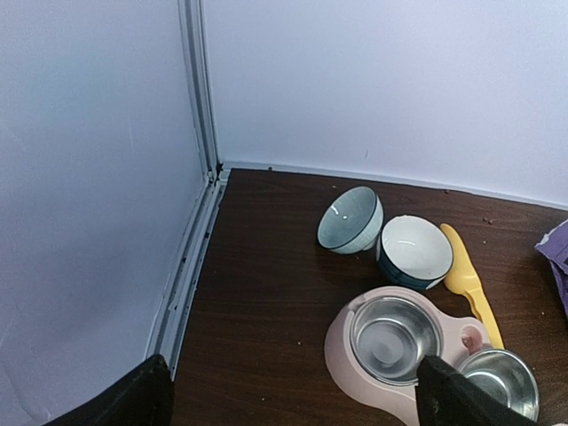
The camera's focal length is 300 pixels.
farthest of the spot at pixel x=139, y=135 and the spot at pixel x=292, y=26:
spot at pixel x=292, y=26
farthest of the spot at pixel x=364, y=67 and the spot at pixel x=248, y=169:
spot at pixel x=248, y=169
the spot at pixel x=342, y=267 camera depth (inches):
17.3
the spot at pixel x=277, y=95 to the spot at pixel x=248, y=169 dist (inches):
6.2
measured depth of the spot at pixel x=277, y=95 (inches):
19.3
